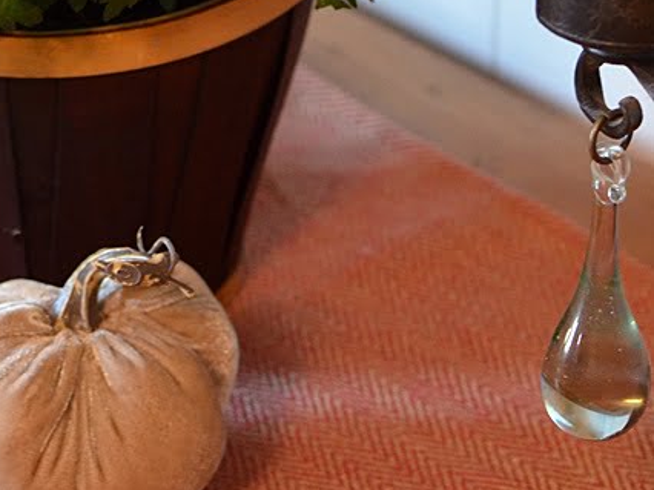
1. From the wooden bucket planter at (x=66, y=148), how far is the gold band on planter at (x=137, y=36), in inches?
about 2.4 in
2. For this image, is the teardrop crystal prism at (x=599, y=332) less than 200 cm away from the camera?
yes
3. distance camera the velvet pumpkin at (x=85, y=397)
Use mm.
about 984 mm
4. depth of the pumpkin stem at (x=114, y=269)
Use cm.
about 99.9 cm
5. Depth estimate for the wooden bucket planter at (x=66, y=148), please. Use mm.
about 1048 mm
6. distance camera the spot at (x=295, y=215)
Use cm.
about 121.8 cm
